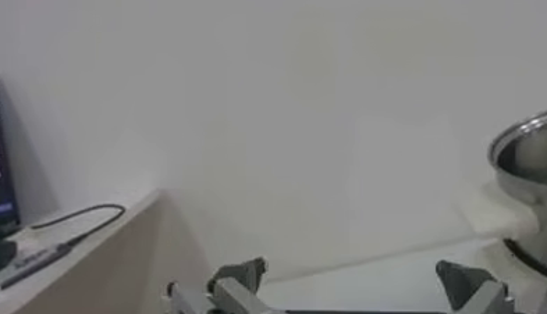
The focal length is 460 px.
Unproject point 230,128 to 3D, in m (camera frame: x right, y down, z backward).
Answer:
(-0.064, -0.044, -0.728)

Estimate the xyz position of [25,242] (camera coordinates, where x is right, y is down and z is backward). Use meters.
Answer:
(-0.312, 0.109, -0.630)

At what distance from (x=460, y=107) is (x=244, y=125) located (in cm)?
32.7

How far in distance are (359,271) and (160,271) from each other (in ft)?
1.131

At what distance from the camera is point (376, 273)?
67.5 centimetres

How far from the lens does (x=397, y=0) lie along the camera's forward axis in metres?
0.630

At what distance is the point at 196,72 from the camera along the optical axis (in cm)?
72.2

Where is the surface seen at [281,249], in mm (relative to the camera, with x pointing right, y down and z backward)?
(16, 150, -752)

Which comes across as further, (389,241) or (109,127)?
(109,127)

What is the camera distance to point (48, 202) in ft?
2.723

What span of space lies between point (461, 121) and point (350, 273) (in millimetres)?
287

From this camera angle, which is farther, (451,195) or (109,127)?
(109,127)

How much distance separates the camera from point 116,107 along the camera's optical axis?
30.08 inches

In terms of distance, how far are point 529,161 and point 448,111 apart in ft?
0.759

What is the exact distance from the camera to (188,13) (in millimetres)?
706

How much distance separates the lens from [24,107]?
0.800m

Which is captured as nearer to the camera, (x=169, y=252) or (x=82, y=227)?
(x=82, y=227)

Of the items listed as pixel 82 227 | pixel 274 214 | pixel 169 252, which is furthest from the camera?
pixel 169 252

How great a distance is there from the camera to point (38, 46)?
2.535 feet

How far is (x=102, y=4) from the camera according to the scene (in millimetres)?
735

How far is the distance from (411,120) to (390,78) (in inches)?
2.72

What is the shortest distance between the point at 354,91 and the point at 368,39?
7.7 centimetres

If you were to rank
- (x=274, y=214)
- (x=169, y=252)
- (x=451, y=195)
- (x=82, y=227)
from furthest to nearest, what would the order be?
(x=169, y=252)
(x=274, y=214)
(x=451, y=195)
(x=82, y=227)
